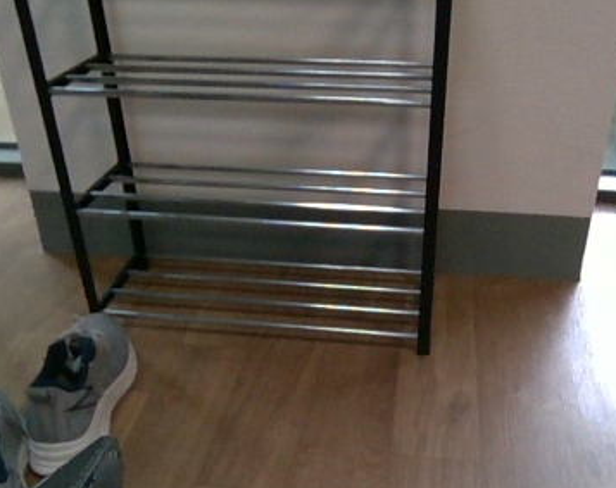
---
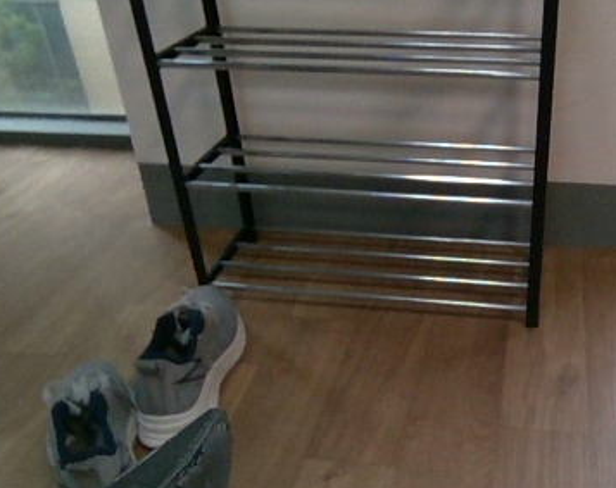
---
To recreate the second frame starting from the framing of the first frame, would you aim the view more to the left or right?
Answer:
left
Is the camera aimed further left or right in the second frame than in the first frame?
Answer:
left
